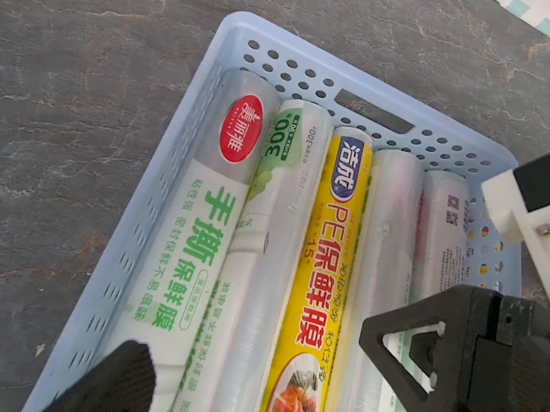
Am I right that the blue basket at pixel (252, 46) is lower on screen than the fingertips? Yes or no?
no

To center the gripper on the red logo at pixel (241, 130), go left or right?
left

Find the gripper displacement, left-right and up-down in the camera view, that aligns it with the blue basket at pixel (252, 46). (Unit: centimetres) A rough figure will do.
left by 5 cm, up by 3 cm

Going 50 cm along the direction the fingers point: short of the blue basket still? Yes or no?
no

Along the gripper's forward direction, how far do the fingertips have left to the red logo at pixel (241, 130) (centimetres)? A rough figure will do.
18 cm

